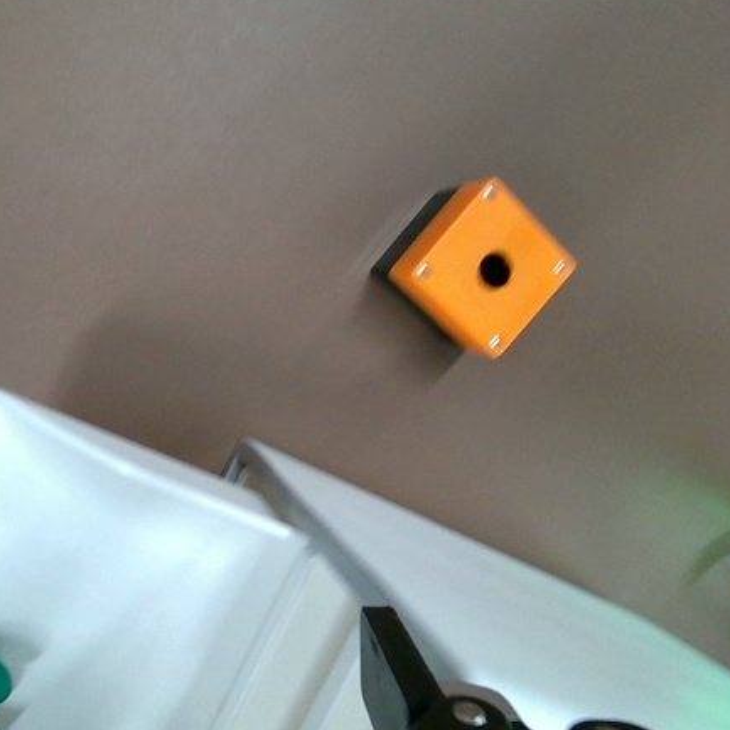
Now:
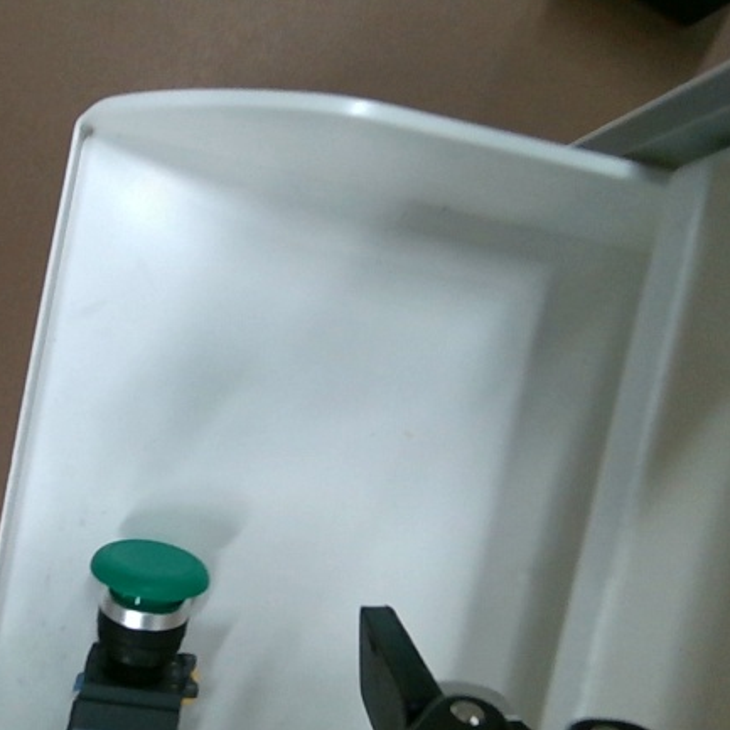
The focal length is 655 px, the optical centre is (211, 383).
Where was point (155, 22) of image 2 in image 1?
[78, 262]
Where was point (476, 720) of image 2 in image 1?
on the gripper
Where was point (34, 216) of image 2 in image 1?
out of view
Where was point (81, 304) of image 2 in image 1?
out of view
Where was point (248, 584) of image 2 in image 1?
[41, 687]
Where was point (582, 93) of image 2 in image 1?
[368, 376]
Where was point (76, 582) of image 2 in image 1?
out of view
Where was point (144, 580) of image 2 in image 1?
out of view
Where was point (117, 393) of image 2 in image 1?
out of view
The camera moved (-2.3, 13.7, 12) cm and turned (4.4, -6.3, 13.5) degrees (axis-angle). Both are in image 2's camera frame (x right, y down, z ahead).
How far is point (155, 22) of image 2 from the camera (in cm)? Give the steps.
Match in image 1: (78, 262)
Lens distortion: small
Corrected for the turn = (78, 262) rotated by (-4.4, 6.3, -13.5) degrees = (134, 340)
Disparity in y = 340 - 22 = 318 px
Pixels from centre = 340 - 383 = -43 px
Depth = (focal length * move down - pixels from centre * move ahead) / disparity = (655 * 13.7 - (-43) * 12) / 318 = (8973.5 - (-516)) / 318 = 9489.5 / 318 = 29.8 cm
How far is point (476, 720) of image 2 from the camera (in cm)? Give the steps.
Match in image 1: it moves with the camera, so can't triangulate
Depth ~ 10.1 cm
